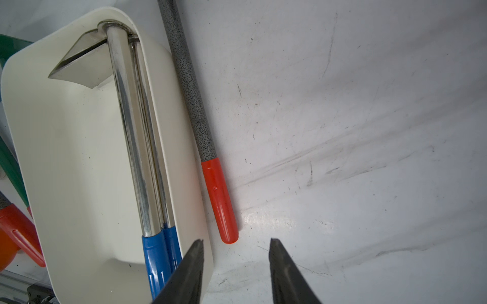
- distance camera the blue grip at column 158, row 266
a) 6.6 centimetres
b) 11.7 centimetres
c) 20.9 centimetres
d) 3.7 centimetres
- c)
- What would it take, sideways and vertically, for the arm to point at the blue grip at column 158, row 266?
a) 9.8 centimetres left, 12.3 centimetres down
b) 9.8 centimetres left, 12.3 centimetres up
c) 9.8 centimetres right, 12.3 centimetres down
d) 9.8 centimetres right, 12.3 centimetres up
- a)
